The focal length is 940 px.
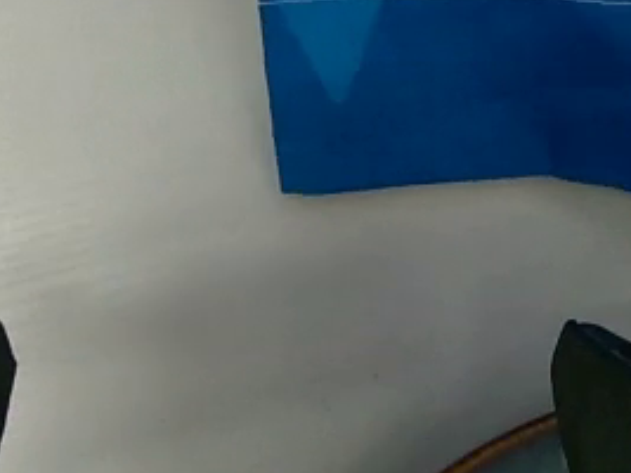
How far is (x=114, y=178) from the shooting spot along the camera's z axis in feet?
0.696

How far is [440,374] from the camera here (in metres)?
0.222

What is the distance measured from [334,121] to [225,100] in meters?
0.027

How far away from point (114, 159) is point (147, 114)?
0.013 meters

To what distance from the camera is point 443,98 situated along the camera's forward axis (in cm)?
21.1

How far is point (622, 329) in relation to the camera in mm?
230

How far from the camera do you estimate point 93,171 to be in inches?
8.32

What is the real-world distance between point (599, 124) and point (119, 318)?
0.382 feet

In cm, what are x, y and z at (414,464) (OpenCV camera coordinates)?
(2.3, 5.3, 22.0)

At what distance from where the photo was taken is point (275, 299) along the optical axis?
0.217 metres

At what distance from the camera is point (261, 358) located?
0.215 m

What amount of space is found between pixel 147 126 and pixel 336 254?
0.053 meters

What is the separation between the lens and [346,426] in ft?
0.715

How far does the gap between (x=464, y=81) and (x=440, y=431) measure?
3.20 inches

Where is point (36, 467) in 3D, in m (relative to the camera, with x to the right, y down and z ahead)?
(-0.062, 0.051, 0.206)

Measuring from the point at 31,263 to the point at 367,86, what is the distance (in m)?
0.085

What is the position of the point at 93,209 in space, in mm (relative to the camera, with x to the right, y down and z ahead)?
(-51, -6, 211)

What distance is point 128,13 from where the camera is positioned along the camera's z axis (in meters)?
0.215
